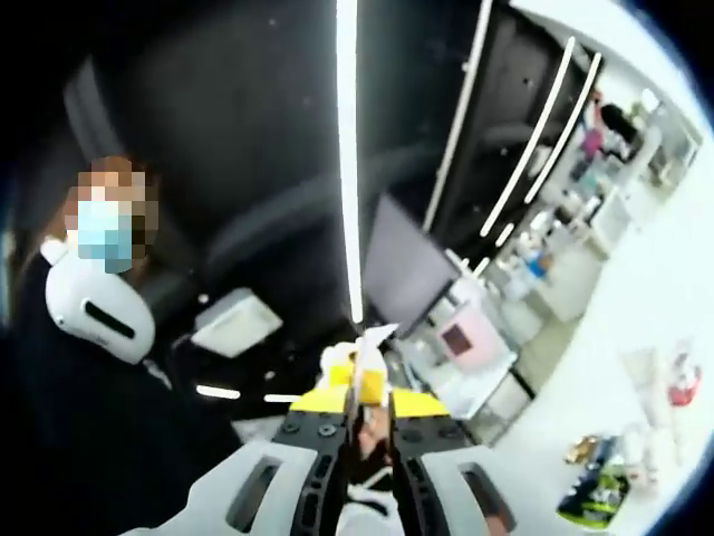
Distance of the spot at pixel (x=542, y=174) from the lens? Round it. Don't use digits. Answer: thirteen feet
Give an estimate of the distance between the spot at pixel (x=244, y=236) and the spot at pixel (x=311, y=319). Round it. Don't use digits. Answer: seven feet
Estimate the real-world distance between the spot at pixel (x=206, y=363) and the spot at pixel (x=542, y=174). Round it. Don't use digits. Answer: twenty-five feet
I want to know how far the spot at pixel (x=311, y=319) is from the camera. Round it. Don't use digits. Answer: thirteen feet
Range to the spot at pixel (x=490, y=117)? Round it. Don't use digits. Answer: eight feet
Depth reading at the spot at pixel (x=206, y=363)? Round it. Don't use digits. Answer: ten feet
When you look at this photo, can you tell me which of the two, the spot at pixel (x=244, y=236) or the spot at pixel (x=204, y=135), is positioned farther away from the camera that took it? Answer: the spot at pixel (x=244, y=236)
